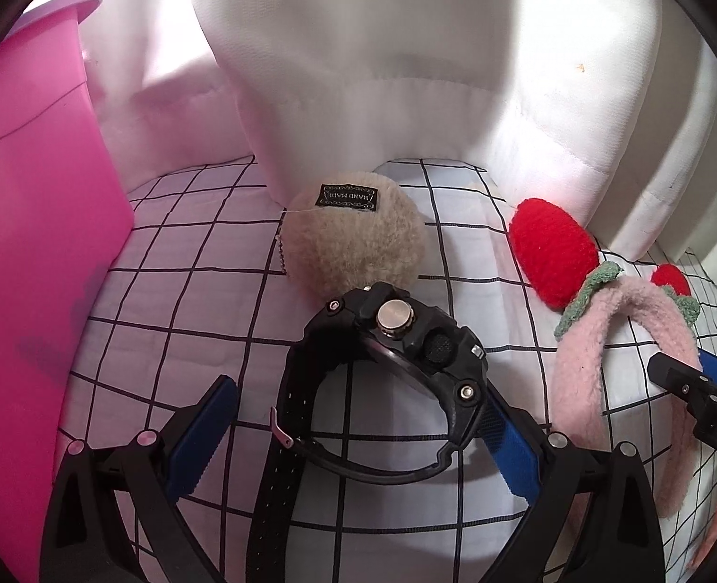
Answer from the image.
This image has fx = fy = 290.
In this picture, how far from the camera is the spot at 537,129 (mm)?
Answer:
129 millimetres.
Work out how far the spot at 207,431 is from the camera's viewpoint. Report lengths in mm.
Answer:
78 millimetres.
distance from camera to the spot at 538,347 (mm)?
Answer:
126 millimetres.
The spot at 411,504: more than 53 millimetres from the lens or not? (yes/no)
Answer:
Yes.
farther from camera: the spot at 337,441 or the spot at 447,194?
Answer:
The spot at 447,194.
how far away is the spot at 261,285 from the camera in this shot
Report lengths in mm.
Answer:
145 millimetres.
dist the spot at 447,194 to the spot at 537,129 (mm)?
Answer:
79 millimetres.
